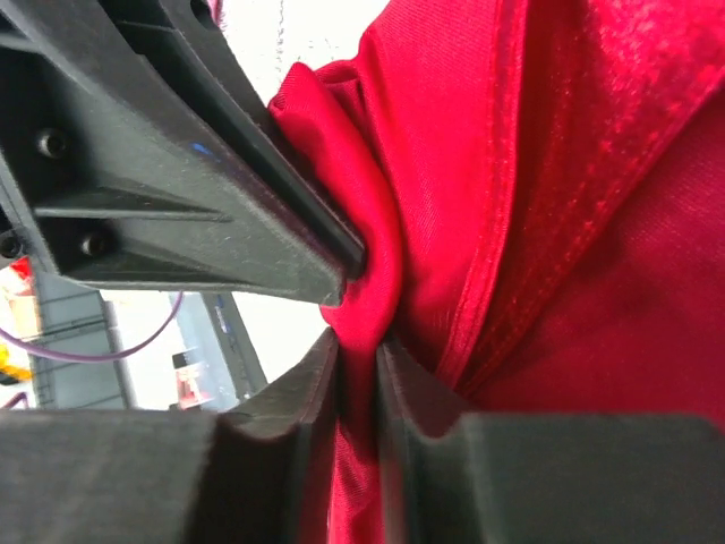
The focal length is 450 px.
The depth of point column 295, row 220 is 11.0 cm.
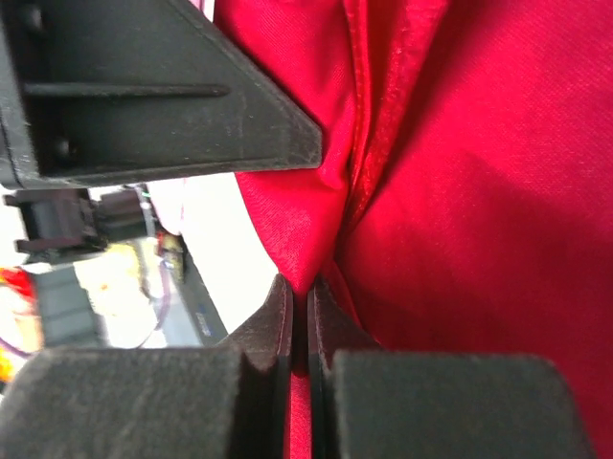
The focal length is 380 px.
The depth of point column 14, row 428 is 3.0 cm.
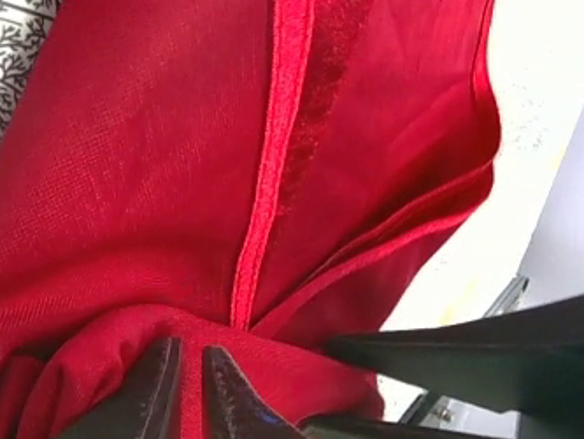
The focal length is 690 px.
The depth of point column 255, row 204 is 15.9 cm.
